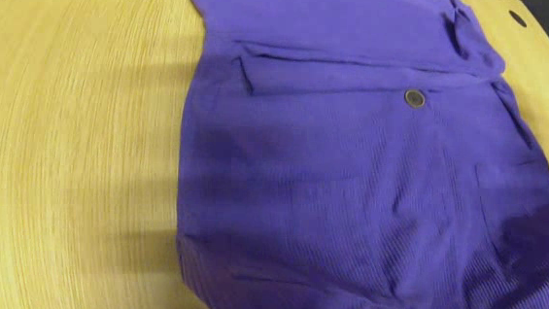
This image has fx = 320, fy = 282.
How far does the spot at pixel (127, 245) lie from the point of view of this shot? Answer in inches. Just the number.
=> 8.4
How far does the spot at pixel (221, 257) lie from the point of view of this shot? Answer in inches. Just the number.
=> 8.2
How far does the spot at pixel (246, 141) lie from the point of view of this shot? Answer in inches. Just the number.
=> 10.1
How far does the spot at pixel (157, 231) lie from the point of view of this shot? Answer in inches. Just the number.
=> 8.7
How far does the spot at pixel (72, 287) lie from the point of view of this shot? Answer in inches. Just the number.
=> 7.6
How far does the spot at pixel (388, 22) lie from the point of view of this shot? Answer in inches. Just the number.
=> 13.6
